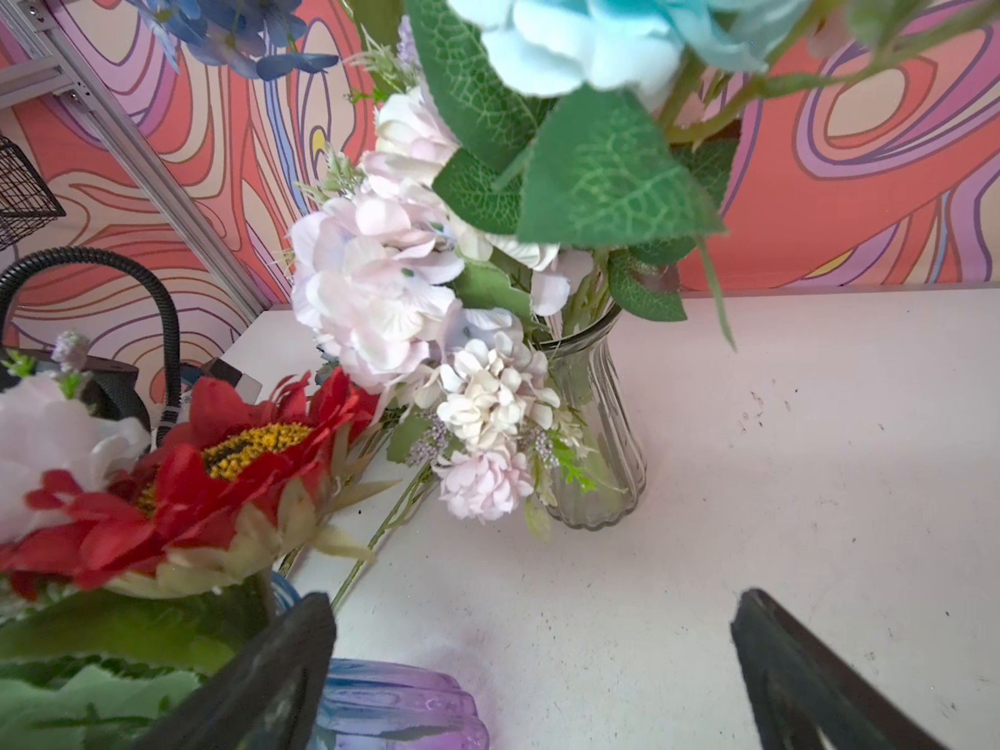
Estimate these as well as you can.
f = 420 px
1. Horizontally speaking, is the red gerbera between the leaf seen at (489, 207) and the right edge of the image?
no
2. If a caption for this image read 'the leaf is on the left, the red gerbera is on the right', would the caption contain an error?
yes
